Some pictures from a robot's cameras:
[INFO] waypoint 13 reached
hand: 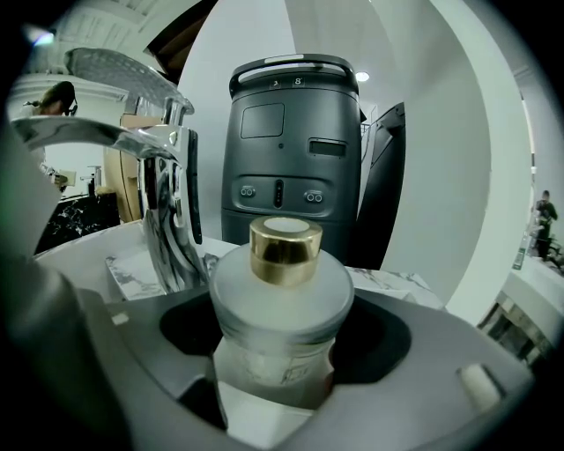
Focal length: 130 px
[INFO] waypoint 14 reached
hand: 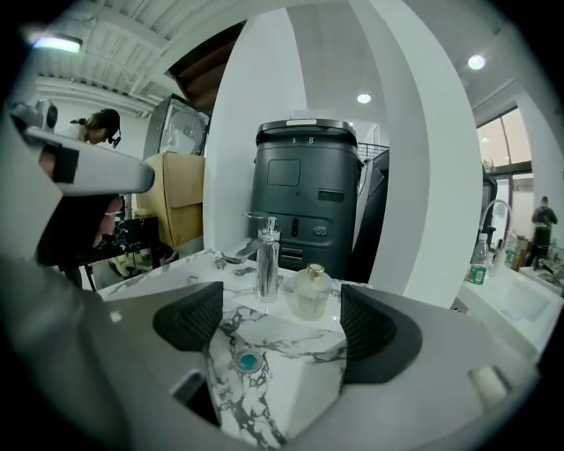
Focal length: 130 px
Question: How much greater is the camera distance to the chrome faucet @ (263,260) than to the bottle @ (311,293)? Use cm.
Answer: 3.6

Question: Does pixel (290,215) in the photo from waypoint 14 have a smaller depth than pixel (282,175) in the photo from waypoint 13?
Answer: no

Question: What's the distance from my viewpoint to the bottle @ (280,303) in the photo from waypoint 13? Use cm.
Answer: 5.1

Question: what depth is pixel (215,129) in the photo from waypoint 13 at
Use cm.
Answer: 57.1

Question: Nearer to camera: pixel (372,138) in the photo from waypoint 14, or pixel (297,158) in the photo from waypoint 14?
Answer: pixel (297,158) in the photo from waypoint 14

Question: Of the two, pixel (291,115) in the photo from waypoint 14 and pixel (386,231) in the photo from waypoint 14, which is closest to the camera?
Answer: pixel (386,231) in the photo from waypoint 14

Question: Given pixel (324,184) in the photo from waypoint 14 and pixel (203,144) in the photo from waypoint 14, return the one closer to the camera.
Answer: pixel (324,184) in the photo from waypoint 14

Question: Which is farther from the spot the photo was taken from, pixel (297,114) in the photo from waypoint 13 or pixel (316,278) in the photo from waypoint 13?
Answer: pixel (297,114) in the photo from waypoint 13

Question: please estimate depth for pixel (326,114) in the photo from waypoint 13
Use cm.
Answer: 34.6

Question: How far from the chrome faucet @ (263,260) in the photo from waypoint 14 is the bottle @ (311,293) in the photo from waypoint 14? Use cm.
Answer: 9.9

